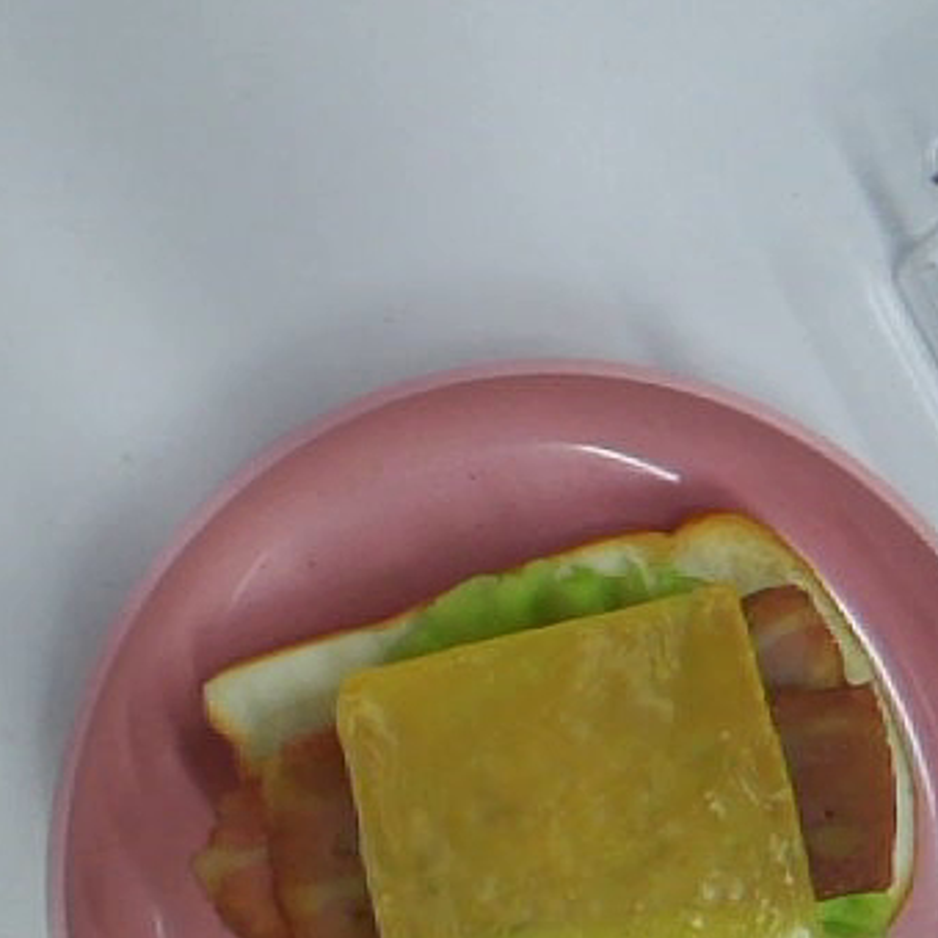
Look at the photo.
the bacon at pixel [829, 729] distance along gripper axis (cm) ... 15
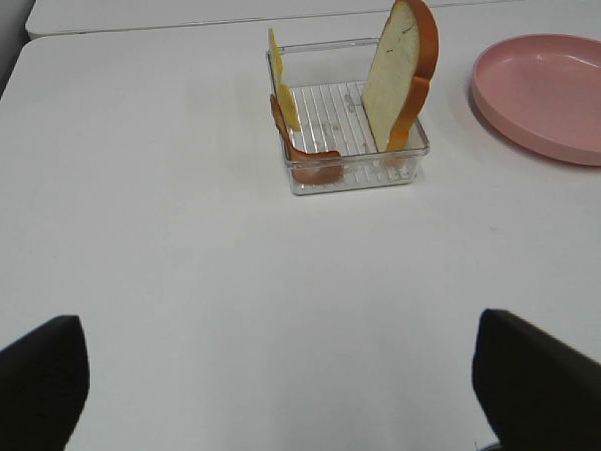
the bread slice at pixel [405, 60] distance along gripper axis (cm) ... 36
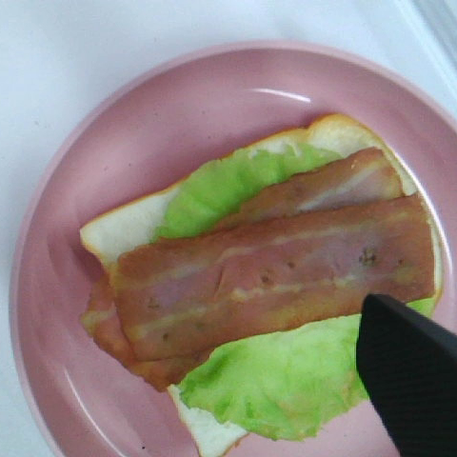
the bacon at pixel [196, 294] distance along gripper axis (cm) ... 6
